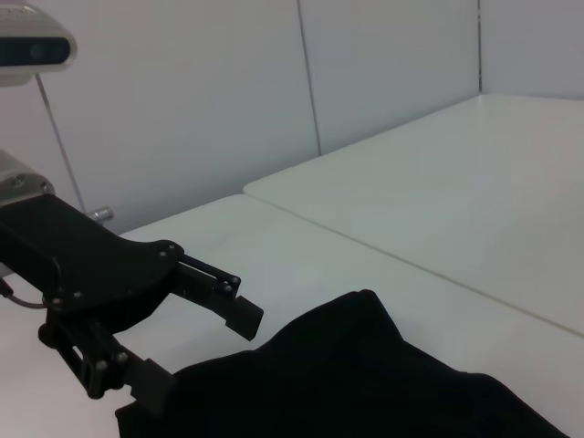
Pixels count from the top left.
Prompt: Give me the range from the camera to the spot at <154, 220>.
Response: approx. 85.2 cm

Prompt: Give me the range from the camera to the spot at <194, 33>.
Response: approx. 79.3 cm

Prompt: Give me the range from the camera to the cloth seen at <365, 374>.
Response: approx. 41.3 cm

Prompt: Give me the range from the camera to the spot at <36, 259>.
Response: approx. 31.4 cm

Prompt: Give me the range from the camera to the spot at <122, 275>.
Response: approx. 32.0 cm

Prompt: Give me the range from the camera to the spot at <397, 116>.
Response: approx. 103.0 cm

Prompt: Estimate the distance from the camera to the spot at <300, 374>.
Response: approx. 42.2 cm

Prompt: What is the true 3D distance from the cloth seen at <365, 374> to the spot at <94, 34>?
Response: approx. 57.2 cm

